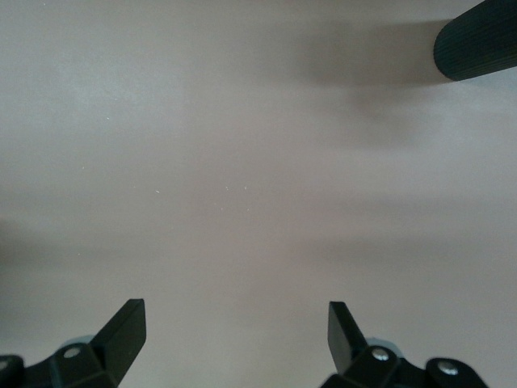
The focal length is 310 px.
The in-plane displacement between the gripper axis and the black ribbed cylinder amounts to 0.29 meters to the right and 0.22 meters up.
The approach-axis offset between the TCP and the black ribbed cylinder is 0.26 meters.
